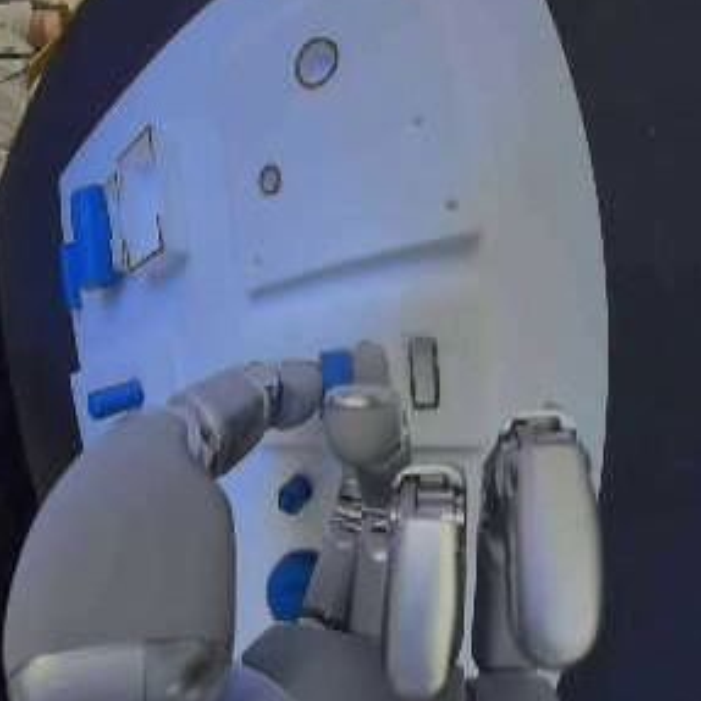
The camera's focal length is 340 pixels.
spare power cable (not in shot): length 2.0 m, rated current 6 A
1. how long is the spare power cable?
The spare power cable is 2.0 m long.
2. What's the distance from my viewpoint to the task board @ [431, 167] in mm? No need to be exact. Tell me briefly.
130 mm.
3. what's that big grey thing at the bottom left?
a robot hand's thumb
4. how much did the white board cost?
Can't tell the price from the photo.
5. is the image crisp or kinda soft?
soft, a bit blurry
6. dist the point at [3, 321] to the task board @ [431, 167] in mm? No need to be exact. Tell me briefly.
Around 579 mm.
